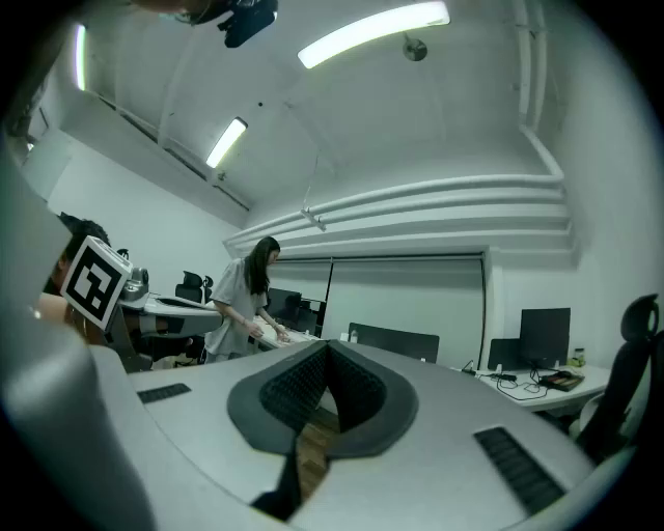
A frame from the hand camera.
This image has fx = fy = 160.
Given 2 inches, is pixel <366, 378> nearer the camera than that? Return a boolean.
false
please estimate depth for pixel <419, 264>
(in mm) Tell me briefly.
The range from the camera to pixel <419, 264> is 1554 millimeters.
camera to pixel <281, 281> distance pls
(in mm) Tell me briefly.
Measured from the camera, pixel <281, 281> is 2724 millimeters away.
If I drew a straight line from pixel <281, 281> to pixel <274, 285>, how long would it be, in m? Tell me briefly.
The Euclidean distance from pixel <281, 281> to pixel <274, 285> measures 0.208 meters.
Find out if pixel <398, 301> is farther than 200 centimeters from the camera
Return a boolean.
false
